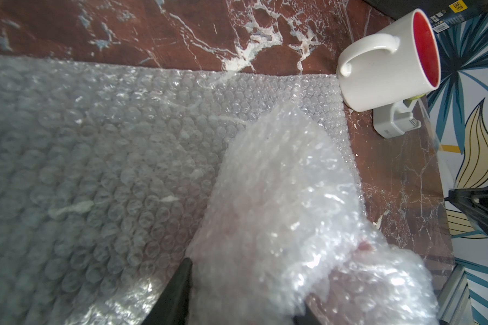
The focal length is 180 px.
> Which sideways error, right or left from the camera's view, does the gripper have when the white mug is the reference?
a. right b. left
b
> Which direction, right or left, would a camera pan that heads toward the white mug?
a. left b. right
b
